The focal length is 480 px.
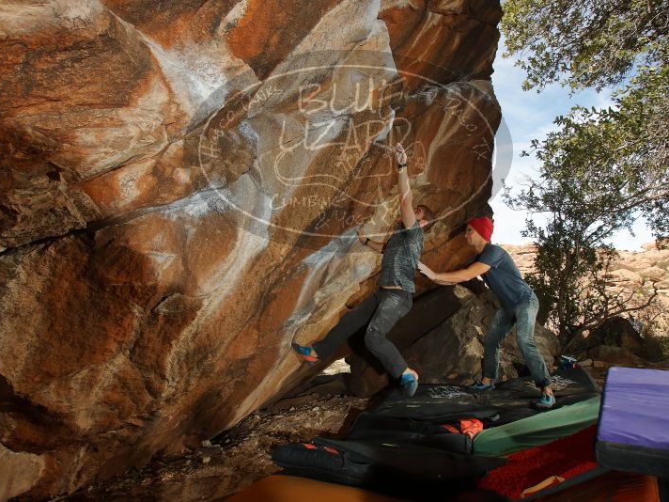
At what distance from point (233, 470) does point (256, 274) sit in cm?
196

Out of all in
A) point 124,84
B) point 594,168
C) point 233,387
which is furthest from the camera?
point 594,168

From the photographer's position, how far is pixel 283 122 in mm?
3912

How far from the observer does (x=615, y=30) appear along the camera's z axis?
563 centimetres

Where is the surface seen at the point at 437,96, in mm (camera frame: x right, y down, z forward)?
(1071, -1607, 4963)

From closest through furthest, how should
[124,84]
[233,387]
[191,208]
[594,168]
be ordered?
[124,84]
[191,208]
[233,387]
[594,168]

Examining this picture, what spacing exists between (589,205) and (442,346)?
3414 mm

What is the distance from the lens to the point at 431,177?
219 inches

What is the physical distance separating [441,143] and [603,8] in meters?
3.45

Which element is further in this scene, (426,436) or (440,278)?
(440,278)

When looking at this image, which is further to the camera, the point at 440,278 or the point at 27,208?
the point at 440,278

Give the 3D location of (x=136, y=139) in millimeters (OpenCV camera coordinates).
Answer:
(-1310, -739, 3227)

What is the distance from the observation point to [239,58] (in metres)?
3.37

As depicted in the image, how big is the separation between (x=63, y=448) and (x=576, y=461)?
3.81 meters

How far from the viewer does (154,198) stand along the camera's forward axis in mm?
3561

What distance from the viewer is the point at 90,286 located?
3570 mm

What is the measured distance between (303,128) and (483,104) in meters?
2.43

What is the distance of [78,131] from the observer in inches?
120

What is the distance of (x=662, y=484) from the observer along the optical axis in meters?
1.72

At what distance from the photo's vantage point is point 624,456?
1.51 metres

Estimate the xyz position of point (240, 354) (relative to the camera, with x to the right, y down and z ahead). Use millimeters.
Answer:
(-923, 1018, 4740)

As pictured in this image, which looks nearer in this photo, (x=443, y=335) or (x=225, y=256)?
(x=225, y=256)

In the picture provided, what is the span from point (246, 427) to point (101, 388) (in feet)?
7.56
